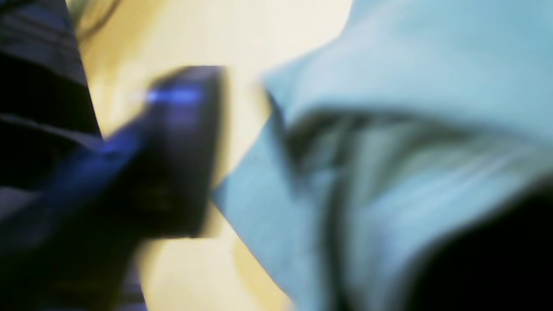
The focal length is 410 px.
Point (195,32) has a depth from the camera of 28.6 cm.
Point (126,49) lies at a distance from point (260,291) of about 24.2 cm.
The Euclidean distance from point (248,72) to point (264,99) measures 2.5 cm.
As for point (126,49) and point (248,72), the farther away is point (126,49).
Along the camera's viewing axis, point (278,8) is 23.3 cm out.
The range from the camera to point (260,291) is 21.2 cm.
